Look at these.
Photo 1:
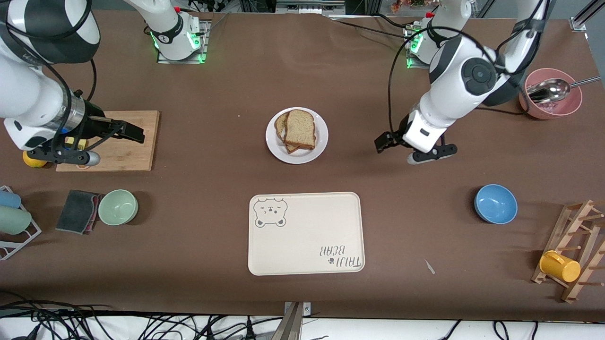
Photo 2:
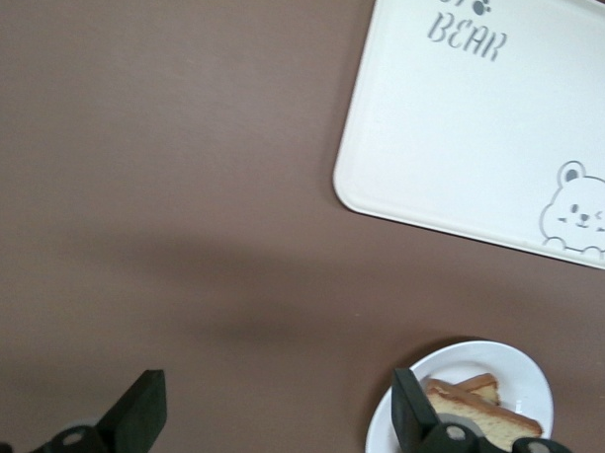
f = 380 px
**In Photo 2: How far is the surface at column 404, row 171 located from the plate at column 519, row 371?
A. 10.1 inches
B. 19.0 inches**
A. 10.1 inches

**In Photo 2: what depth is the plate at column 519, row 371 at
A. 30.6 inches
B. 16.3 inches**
B. 16.3 inches

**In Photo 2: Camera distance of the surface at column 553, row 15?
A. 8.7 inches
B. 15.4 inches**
B. 15.4 inches

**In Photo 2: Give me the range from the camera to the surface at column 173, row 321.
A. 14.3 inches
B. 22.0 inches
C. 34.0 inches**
A. 14.3 inches

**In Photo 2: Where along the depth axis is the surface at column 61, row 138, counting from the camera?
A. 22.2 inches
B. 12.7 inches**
B. 12.7 inches

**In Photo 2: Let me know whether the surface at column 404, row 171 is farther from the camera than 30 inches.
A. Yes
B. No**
B. No

